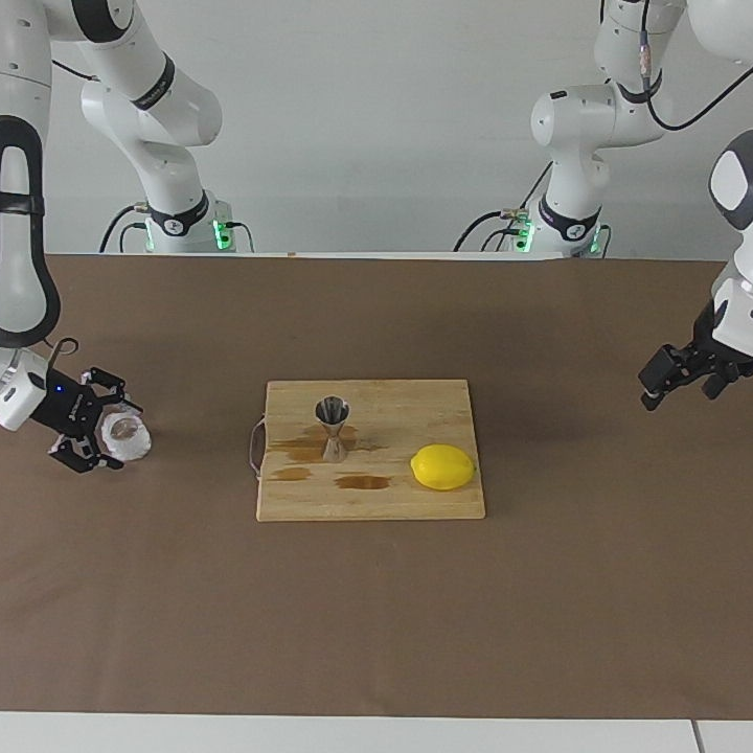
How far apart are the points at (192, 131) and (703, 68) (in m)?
1.28
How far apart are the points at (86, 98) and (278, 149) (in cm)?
71.3
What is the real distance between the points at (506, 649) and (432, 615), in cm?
10.3
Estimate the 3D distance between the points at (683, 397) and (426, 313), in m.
0.45
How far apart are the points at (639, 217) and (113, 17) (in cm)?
165.1
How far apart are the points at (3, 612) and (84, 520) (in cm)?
14.9
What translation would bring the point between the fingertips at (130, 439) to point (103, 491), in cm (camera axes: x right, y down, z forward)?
-2.9, 7.3, -3.2
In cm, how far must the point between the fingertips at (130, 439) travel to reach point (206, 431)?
11.5
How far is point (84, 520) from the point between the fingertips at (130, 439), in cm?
13.3
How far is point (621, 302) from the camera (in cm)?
118.0
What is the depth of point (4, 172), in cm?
71.4
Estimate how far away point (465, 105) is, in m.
1.67
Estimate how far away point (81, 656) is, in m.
0.82
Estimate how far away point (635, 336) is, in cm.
113.7
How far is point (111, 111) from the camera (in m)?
1.11
